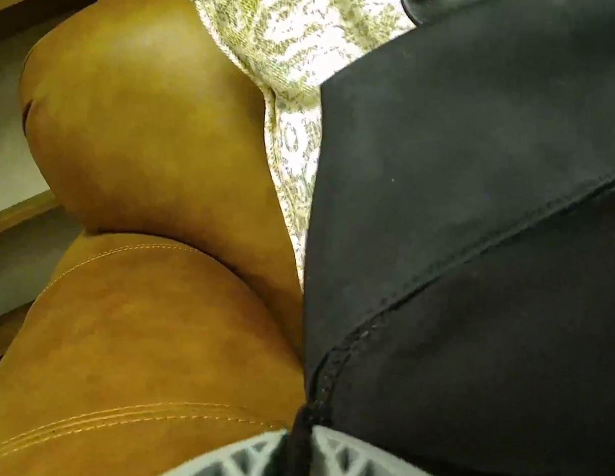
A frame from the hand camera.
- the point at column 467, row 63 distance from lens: 186 mm
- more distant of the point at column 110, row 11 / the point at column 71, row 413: the point at column 110, row 11
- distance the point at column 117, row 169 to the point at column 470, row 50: 410 mm
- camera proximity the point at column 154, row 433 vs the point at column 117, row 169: the point at column 154, row 433
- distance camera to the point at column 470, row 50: 189 mm
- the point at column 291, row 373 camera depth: 323 mm
